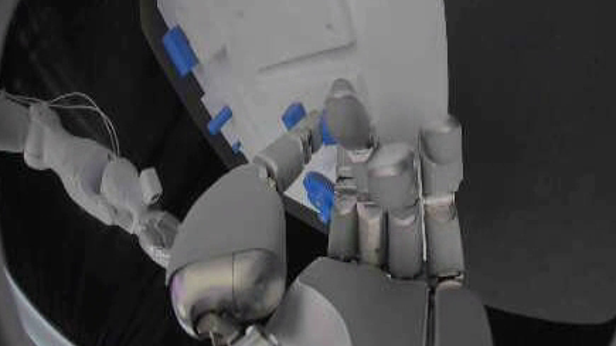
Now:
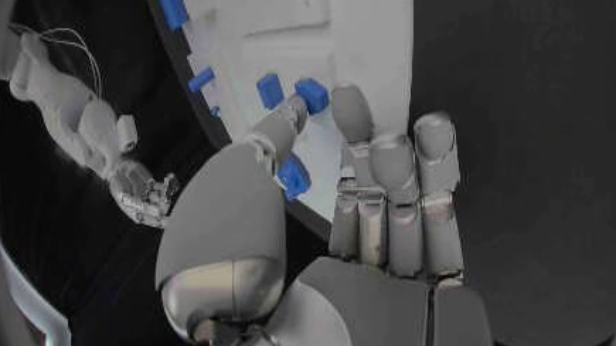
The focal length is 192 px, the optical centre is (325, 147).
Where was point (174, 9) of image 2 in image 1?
[182, 54]
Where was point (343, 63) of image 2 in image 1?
[373, 81]
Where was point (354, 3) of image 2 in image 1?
[380, 17]
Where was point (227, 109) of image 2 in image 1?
[249, 144]
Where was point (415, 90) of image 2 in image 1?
[452, 95]
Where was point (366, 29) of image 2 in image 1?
[395, 42]
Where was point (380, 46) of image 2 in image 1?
[412, 57]
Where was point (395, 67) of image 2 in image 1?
[430, 76]
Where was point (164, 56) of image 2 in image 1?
[178, 100]
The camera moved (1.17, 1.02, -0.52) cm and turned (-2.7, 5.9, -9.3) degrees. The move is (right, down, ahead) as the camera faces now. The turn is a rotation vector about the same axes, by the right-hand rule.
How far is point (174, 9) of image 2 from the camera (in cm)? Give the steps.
Match in image 1: (182, 54)
Lens distortion: too large to triangulate
Depth by eye: about 20.2 cm
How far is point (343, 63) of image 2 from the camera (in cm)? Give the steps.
Match in image 1: (373, 81)
Lens distortion: too large to triangulate
Depth by eye: about 12.0 cm
